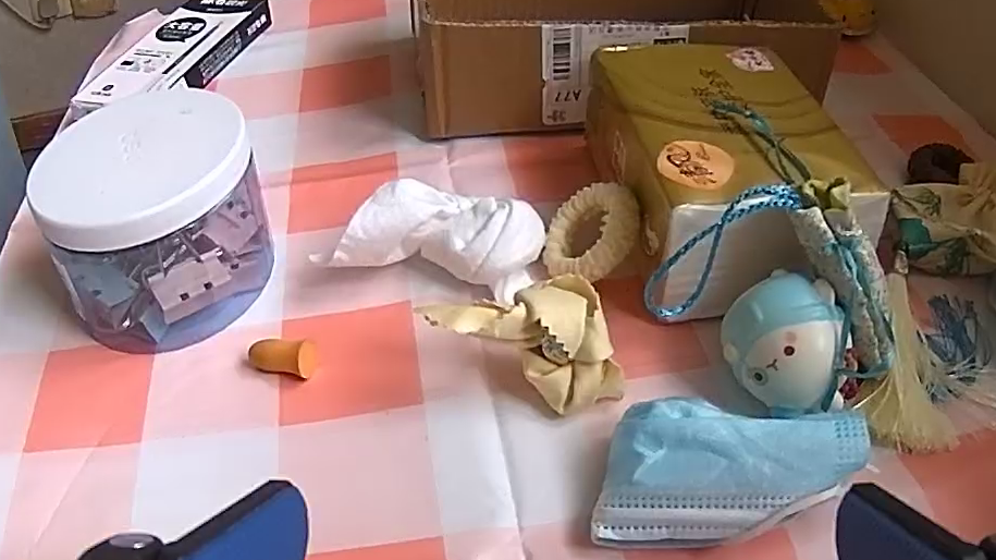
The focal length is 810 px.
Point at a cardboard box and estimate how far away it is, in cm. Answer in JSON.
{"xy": [658, 137], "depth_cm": 32.2}
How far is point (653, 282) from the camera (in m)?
0.323
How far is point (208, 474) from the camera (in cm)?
26.7
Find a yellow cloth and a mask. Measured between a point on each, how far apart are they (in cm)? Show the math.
Yellow cloth: pixel (555, 319), depth ≈ 27.4 cm
Mask: pixel (693, 472), depth ≈ 24.5 cm
Gap across the image ≈ 6.3 cm
Depth gap = 27.4 - 24.5 = 2.9 cm
Straight-line distance = √(gap across the image² + depth gap²) = √(6.3² + 2.9²) = 6.9 cm
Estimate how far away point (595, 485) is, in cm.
27.2
